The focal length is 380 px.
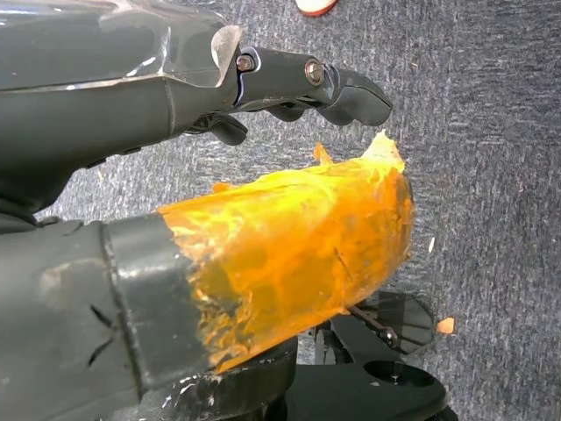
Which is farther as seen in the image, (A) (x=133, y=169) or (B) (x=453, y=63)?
(A) (x=133, y=169)

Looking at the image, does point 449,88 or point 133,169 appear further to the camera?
point 133,169

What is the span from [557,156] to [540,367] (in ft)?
0.949

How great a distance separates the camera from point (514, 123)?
1.743ft

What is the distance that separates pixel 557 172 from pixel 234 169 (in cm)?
51.8

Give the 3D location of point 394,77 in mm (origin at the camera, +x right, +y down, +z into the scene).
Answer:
(185, -215, 606)

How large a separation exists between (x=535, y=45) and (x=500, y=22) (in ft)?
0.198

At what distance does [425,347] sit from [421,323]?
0.038 m

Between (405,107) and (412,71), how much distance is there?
59 mm

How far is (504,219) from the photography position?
52.7cm

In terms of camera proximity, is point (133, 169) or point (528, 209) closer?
point (528, 209)

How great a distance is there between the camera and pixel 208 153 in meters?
0.749

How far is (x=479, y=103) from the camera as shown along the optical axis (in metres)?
0.552

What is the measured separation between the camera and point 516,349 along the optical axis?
1.668 feet

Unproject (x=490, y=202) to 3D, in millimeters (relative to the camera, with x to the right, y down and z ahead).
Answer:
(304, -12, 536)

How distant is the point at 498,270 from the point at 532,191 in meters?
0.120

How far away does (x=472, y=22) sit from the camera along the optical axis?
1.854 ft

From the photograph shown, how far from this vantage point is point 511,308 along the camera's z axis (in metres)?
0.515

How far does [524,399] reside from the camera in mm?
500

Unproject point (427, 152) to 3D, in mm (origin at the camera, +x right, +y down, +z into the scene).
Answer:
(227, -90, 577)

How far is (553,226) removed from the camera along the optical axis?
19.73 inches
